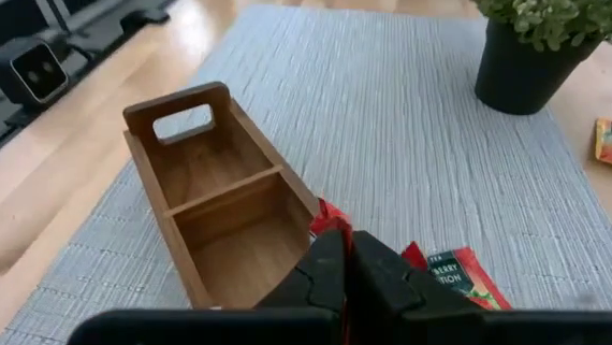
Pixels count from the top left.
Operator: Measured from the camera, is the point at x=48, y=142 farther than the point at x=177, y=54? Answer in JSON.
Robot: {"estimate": false}
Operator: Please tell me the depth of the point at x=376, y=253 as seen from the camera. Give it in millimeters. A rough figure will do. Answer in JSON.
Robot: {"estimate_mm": 83}
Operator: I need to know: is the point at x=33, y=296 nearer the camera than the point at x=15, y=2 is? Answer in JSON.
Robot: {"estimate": true}
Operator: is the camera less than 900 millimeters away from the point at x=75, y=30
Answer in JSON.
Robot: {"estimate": false}
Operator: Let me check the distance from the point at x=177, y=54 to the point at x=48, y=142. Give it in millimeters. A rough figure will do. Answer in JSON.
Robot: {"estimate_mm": 170}
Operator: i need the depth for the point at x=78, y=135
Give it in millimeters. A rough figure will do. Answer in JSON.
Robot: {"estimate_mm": 302}
